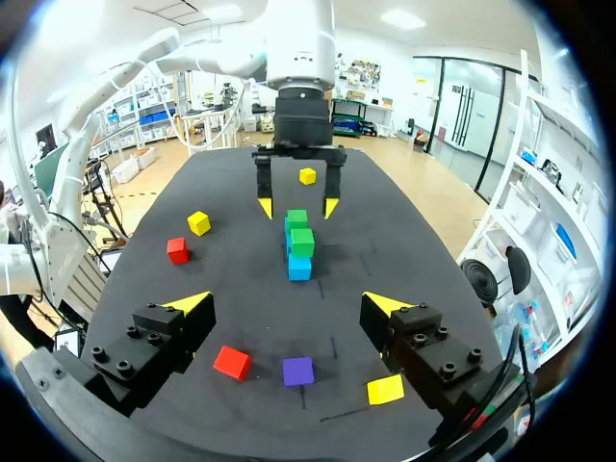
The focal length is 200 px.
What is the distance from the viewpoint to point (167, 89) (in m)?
2.841

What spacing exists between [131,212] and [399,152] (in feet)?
13.913

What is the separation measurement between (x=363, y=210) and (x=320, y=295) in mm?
244

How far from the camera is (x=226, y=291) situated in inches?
10.67

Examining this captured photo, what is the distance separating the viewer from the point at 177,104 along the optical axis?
3095 millimetres

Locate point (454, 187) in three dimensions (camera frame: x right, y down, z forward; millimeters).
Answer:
(2504, -591, 2434)

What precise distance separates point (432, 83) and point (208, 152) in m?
4.798

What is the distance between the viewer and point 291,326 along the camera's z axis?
0.234m

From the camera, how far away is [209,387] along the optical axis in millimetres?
161

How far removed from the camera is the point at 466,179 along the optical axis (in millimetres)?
2711

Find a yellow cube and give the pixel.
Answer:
(385, 389)

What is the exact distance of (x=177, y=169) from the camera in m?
2.347

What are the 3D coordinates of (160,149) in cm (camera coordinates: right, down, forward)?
(-266.2, -148.1, 316.1)

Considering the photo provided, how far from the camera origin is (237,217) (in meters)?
0.407

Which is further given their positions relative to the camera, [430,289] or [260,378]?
[430,289]

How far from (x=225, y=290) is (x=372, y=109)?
4758 mm

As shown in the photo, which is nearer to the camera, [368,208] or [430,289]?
[430,289]

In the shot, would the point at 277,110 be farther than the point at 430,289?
No
